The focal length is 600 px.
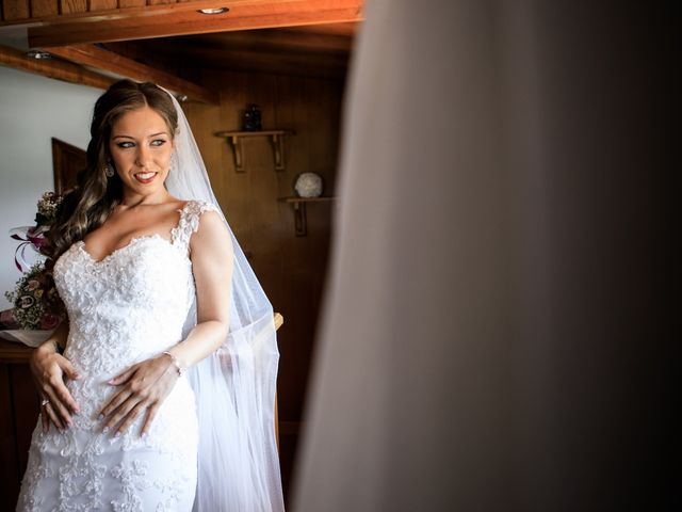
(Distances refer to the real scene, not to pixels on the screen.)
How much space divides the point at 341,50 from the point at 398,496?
150 inches

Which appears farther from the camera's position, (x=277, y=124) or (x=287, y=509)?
(x=277, y=124)

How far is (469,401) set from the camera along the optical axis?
0.40m

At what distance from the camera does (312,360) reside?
5473 mm

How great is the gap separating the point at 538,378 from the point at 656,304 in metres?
0.08

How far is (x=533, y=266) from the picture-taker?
0.38m

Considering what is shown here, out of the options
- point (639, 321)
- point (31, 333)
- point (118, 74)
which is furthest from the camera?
point (118, 74)

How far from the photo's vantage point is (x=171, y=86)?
14.1 ft

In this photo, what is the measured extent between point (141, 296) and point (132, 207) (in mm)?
321

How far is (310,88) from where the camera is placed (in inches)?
208

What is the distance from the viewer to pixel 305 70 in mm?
4934

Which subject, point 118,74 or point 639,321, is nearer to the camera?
point 639,321

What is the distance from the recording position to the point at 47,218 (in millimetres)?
2420

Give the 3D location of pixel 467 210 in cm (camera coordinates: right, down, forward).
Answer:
(8, -3, 40)

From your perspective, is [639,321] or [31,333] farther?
[31,333]

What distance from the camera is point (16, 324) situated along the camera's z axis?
2.65 metres

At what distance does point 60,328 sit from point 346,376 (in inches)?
61.9

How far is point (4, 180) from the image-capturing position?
13.3 ft

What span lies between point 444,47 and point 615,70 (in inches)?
4.2

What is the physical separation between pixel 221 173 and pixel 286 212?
70 cm

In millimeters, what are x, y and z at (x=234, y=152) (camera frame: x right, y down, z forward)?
(-956, -937, 5449)

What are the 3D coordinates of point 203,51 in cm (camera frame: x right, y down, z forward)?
(-106, -157, 465)

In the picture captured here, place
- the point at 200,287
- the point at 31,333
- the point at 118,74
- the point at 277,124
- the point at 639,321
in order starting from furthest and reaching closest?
the point at 277,124, the point at 118,74, the point at 31,333, the point at 200,287, the point at 639,321
